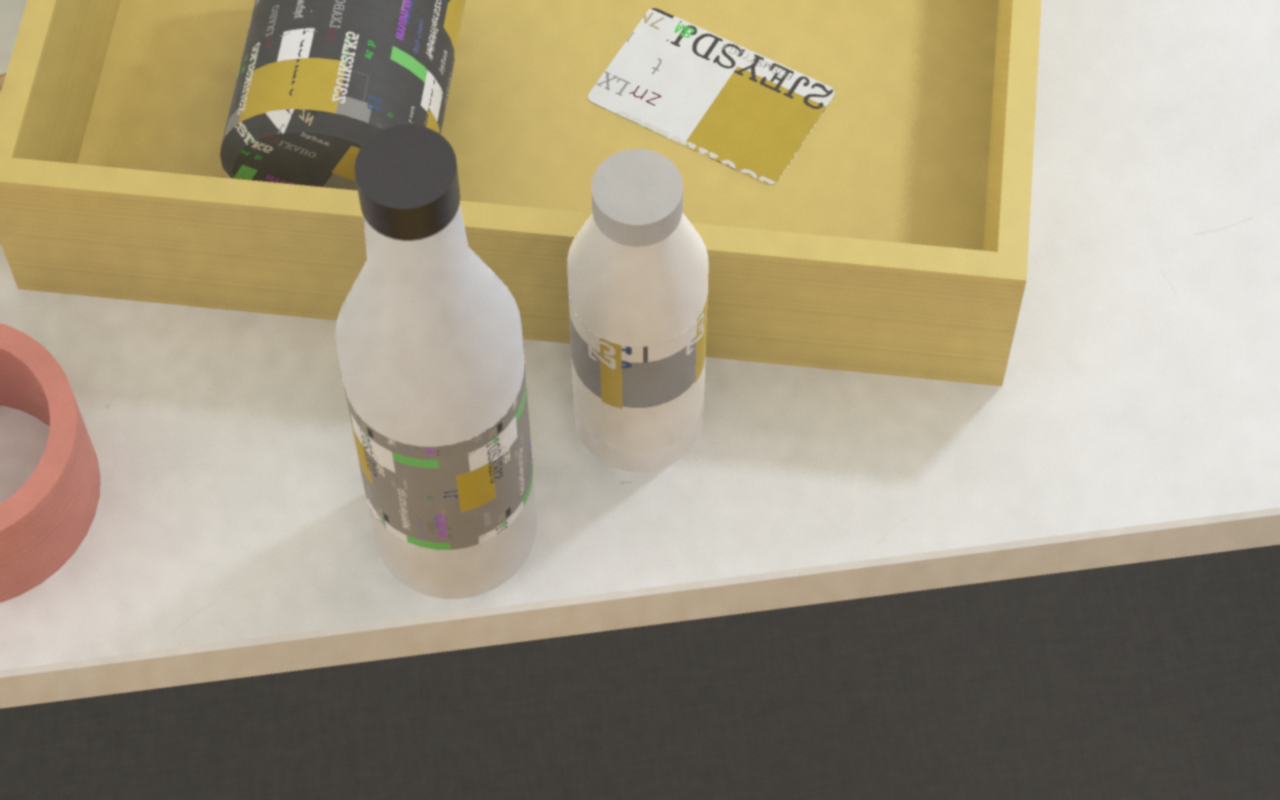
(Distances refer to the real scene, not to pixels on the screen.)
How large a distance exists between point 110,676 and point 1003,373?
0.348 m

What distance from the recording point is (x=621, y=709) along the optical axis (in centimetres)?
196.2

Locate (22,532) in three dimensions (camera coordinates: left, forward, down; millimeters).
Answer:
(216, 936, 46)

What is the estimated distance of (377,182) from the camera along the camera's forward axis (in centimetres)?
77.8

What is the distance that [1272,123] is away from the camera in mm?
1069

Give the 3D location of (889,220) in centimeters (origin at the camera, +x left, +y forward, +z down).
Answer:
(-9.7, 104.3, -7.0)

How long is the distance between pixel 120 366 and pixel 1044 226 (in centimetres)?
36.1

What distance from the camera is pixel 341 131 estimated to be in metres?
0.975

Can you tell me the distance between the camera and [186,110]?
1070 mm

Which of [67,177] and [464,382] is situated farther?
[67,177]

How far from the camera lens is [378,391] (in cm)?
84.6

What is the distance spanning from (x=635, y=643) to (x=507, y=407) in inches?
44.57

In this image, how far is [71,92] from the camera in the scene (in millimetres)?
1040

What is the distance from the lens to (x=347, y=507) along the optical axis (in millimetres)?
985

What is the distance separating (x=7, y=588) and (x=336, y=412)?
137 mm

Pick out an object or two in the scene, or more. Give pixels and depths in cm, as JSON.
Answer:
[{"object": "card", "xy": [712, 96], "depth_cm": 107.2}]

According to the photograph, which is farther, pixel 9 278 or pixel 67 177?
pixel 9 278

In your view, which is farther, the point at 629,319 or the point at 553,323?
the point at 553,323
